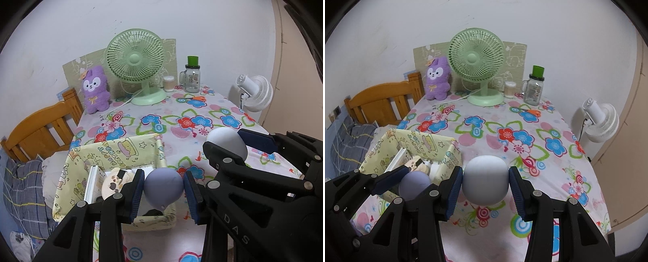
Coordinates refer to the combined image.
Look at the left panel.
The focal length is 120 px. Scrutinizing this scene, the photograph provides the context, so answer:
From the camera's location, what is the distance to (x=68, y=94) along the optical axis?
0.45m

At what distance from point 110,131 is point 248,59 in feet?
3.49

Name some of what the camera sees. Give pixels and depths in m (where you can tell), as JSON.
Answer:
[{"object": "small cup", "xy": [168, 83], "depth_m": 0.574}, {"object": "green lid", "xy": [193, 61], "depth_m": 0.470}, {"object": "yellow cartoon-print box", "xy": [113, 150], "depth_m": 0.232}, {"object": "purple plush", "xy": [95, 89], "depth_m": 0.455}, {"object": "wooden chair", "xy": [40, 129]}, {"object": "white fan", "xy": [254, 93], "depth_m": 0.620}]

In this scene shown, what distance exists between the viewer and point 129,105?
0.53m

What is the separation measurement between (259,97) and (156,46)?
70.4 cm

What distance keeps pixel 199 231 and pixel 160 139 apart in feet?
0.61

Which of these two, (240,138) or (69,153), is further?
(69,153)

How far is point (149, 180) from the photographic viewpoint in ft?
0.37

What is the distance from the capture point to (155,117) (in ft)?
1.44

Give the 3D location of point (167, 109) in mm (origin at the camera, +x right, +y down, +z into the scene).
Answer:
(20, -123, 474)

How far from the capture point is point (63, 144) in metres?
0.64

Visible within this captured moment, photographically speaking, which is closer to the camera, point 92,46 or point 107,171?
point 107,171

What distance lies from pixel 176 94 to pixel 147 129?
0.944 ft

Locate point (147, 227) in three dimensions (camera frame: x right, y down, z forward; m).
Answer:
(-0.020, 0.114, 0.133)

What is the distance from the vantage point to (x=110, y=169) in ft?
0.87

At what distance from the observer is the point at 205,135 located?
0.35 m

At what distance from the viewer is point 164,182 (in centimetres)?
10.9

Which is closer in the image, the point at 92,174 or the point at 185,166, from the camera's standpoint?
the point at 92,174
